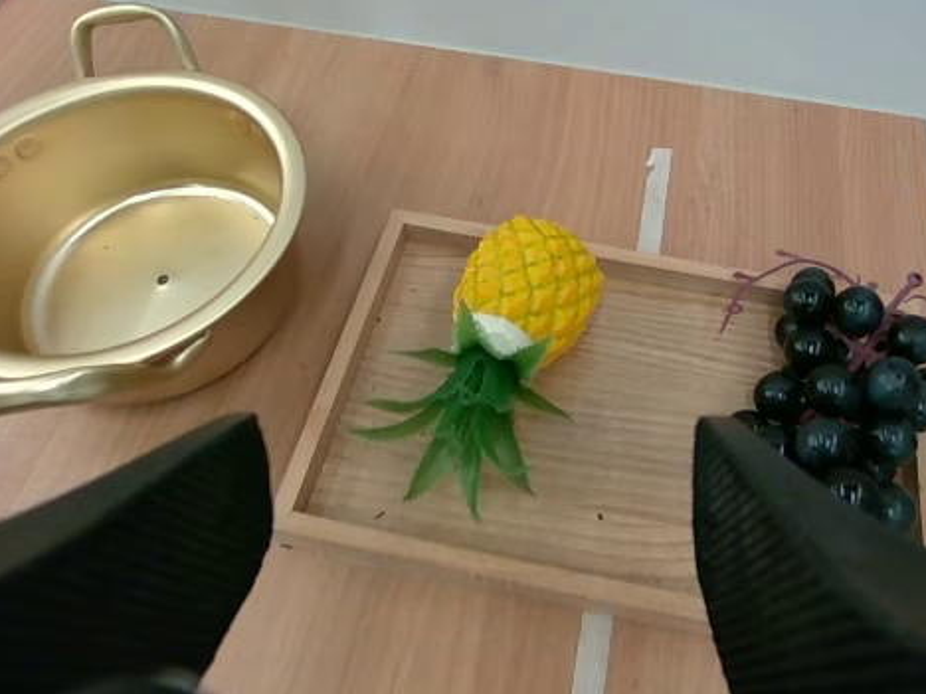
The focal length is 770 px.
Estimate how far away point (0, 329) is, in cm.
33.9
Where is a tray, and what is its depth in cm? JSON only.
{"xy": [604, 542], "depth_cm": 31.0}
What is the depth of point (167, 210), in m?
0.403
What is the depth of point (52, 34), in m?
0.487
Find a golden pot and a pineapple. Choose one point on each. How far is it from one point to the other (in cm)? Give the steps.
Golden pot: at (115, 216), depth: about 39.7 cm
Pineapple: at (529, 289), depth: about 31.2 cm
Difference across the image: about 22.2 cm
Depth difference = 39.7 - 31.2 = 8.5 cm
Straight-line distance = sqrt(difference across the image^2 + depth difference^2) = sqrt(22.2^2 + 8.5^2) = 23.8 cm
